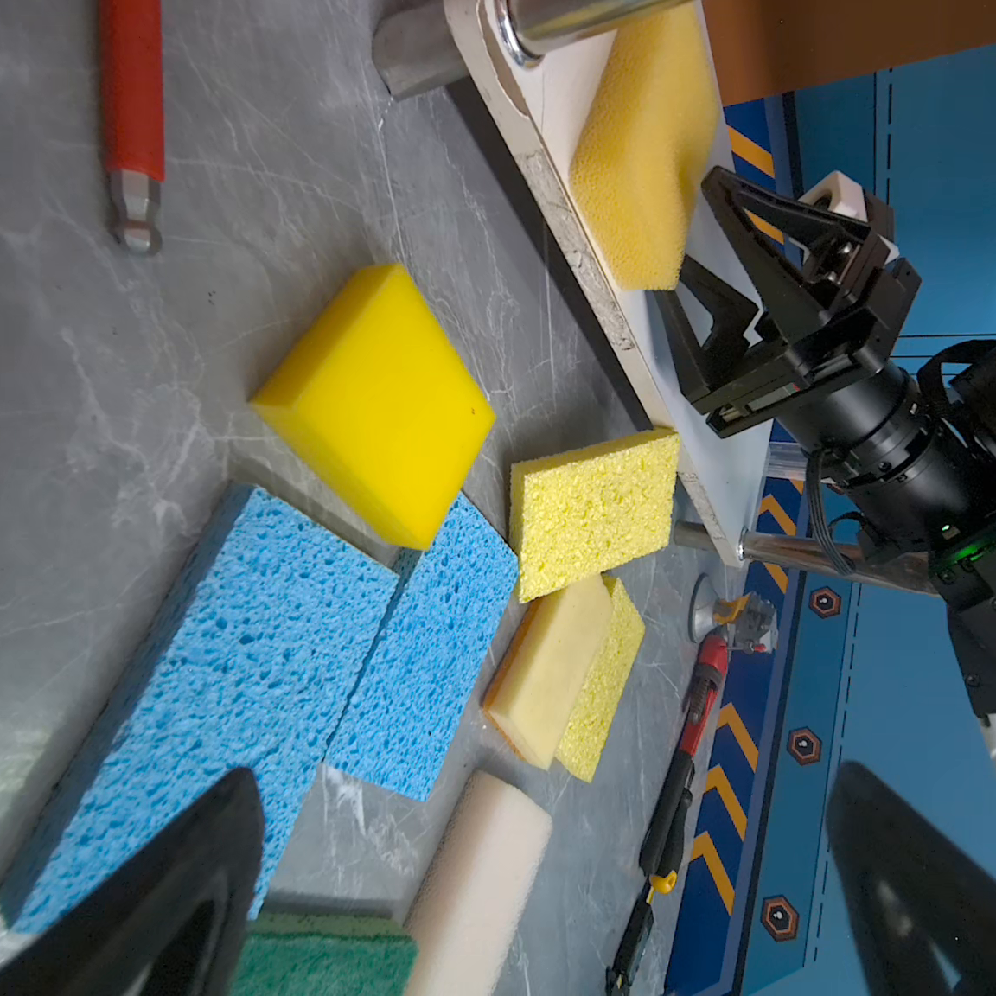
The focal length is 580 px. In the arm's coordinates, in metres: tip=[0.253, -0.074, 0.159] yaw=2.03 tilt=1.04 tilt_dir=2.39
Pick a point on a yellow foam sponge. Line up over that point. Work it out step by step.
Yellow foam sponge: at (369, 399)
Where the gripper would land: (110, 608)
Offset right in the image: about 0.075 m
Offset up in the image: about 0.055 m
Image right, in the arm's axes = (cos(yaw), sin(yaw)) = (cos(2.03), sin(2.03)) = (-0.443, 0.896)
Image up, in the arm's axes = (-sin(yaw), cos(yaw)) = (-0.896, -0.443)
Move = offset right * image right + offset up * image up = 0.075 * (-0.443, 0.896) + 0.055 * (-0.896, -0.443) = (-0.083, 0.043) m
Goal = tip + move = (0.253, -0.074) + (-0.083, 0.043) = (0.170, -0.031) m
Distance to move = sqrt((-0.083)^2 + 0.043^2) = 0.093 m
Lined up before moving (within 0.02 m)? 0.093 >= 0.02, so no
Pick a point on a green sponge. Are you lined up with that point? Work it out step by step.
Green sponge: at (305, 954)
Where the gripper would land: (110, 608)
Offset right in the image: about 0.042 m
Offset up in the image: about -0.138 m
Image right, in the arm's axes = (cos(yaw), sin(yaw)) = (cos(2.03), sin(2.03)) = (-0.443, 0.896)
Image up, in the arm's axes = (-sin(yaw), cos(yaw)) = (-0.896, -0.443)
Move = offset right * image right + offset up * image up = 0.042 * (-0.443, 0.896) + (-0.138) * (-0.896, -0.443) = (0.105, 0.099) m
Goal = tip + move = (0.253, -0.074) + (0.105, 0.099) = (0.358, 0.025) m
Distance to move = sqrt(0.105^2 + 0.099^2) = 0.144 m
Lined up (within 0.02 m)? 0.144 >= 0.02, so no
